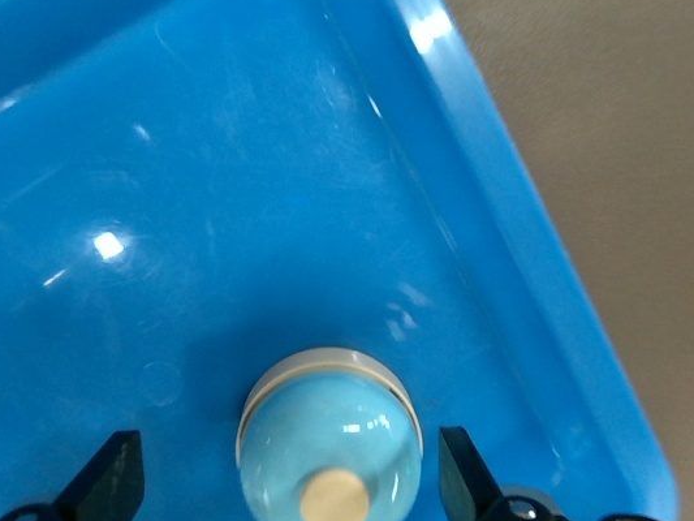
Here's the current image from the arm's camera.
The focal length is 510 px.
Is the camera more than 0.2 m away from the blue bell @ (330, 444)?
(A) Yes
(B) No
B
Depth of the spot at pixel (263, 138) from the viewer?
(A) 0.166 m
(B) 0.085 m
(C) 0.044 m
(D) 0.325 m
A
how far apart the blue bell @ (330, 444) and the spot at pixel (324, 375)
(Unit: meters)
0.023 m.
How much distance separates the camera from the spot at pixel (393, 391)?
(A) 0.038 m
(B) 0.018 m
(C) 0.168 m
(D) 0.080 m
C
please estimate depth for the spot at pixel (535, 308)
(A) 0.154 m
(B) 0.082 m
A
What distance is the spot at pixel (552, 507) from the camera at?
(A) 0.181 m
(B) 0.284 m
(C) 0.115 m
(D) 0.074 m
A
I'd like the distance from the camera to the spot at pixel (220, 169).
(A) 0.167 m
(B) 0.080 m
A
